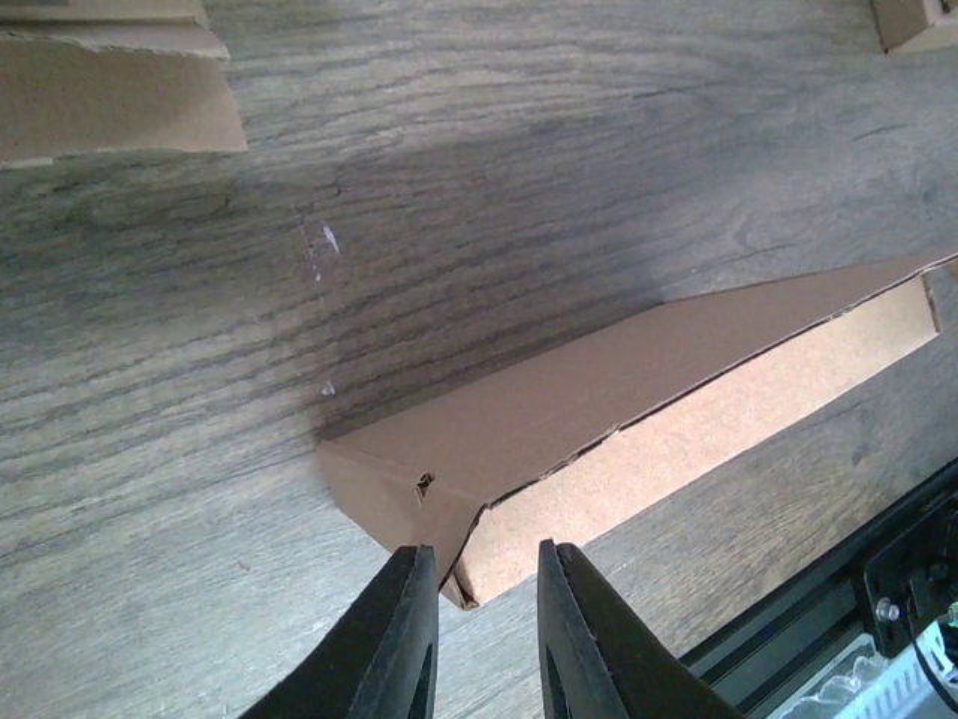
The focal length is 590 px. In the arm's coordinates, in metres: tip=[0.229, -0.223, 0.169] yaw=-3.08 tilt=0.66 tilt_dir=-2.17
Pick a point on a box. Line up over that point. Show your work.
Box: at (101, 75)
Going straight down, the gripper lands at: (371, 506)
Error right in the image ≈ -0.078 m
Error up in the image ≈ 0.139 m
Image right, in the arm's axes = (cos(yaw), sin(yaw)) = (cos(-3.08), sin(-3.08)) = (-0.998, -0.062)
Image up, in the arm's axes = (-sin(yaw), cos(yaw)) = (0.062, -0.998)
Move = error right × image right + error up × image up = -0.078 × (-0.998, -0.062) + 0.139 × (0.062, -0.998) = (0.086, -0.134) m
Target = tip + move = (0.229, -0.223) + (0.086, -0.134) = (0.315, -0.357) m
Length of the move = √(0.086² + (-0.134)²) = 0.159 m
Lined up before the move (within 0.02 m)? 0.159 ≥ 0.02, so no
